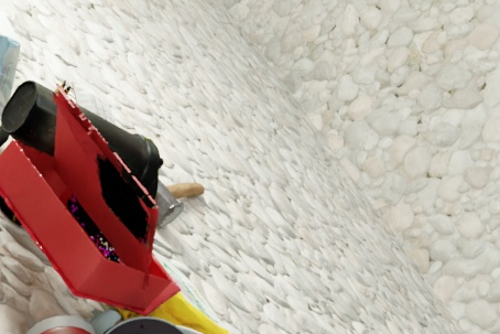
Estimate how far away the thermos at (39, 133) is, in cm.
125.8
